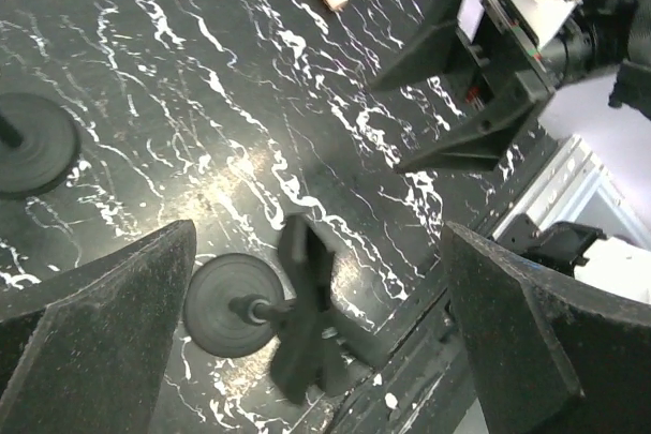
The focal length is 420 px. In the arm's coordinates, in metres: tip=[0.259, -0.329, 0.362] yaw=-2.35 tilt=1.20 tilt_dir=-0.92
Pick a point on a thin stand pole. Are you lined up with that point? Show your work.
Thin stand pole: at (14, 141)
Spot straight below the gripper: (295, 242)
Error right in the image ≈ -0.201 m
Error up in the image ≈ 0.126 m
Image right, in the arm's axes = (cos(yaw), sin(yaw)) = (cos(-2.35), sin(-2.35)) = (-0.703, -0.711)
Image up, in the arm's axes = (-sin(yaw), cos(yaw)) = (0.711, -0.703)
Move = error right * image right + error up * image up = -0.201 * (-0.703, -0.711) + 0.126 * (0.711, -0.703) = (0.231, 0.054) m
Target = tip + move = (0.259, -0.329) + (0.231, 0.054) = (0.490, -0.275) m
Distance to move = sqrt(0.231^2 + 0.054^2) = 0.237 m
Lined up (within 0.02 m)? 0.237 >= 0.02, so no
